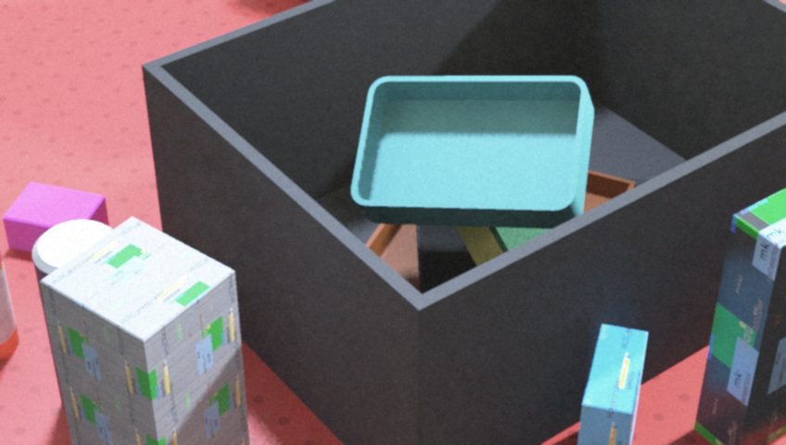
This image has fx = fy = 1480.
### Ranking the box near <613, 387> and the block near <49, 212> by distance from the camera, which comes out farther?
block

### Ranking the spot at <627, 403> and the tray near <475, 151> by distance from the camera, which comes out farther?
tray near <475, 151>

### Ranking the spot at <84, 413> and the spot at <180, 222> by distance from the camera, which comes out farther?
spot at <180, 222>

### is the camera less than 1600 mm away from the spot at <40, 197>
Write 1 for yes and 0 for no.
1

